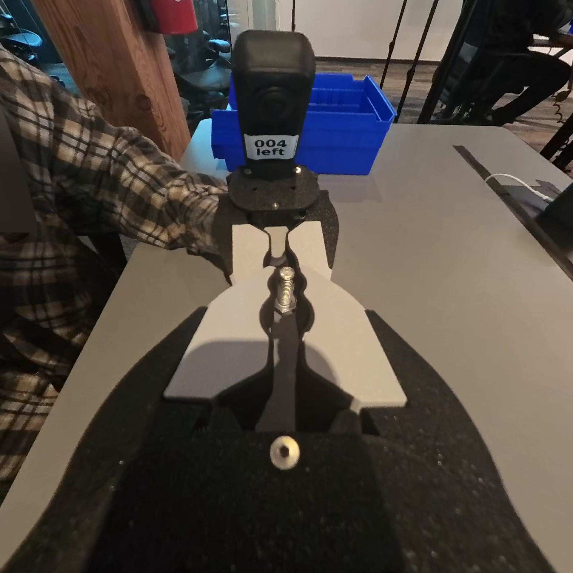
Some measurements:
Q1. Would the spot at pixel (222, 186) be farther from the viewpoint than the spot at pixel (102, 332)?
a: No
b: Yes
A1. b

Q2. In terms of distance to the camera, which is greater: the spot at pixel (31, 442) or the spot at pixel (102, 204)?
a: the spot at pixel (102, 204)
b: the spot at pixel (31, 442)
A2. a

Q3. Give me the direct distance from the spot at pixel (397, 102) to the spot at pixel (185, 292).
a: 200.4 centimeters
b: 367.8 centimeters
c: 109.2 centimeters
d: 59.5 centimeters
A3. b

